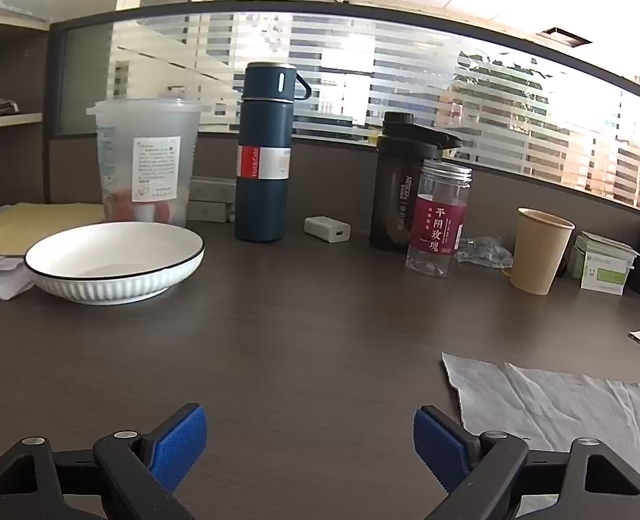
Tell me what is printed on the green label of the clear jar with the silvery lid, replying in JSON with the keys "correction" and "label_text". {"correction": "The label on the jar is dark red, not green.", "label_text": "平阴玫瑰"}
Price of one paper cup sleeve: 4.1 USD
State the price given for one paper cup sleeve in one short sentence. One paper cup sleeve costs 4.1 USD.
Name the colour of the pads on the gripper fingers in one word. Blue
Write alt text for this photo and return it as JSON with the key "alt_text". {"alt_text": "A robot gripper's view of an office desk with a dish, bottles, a clear jar, a paper cup and a crumpled cloth, in front of a glass partition."}
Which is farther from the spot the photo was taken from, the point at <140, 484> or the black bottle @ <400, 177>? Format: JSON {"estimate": "black bottle @ <400, 177>"}
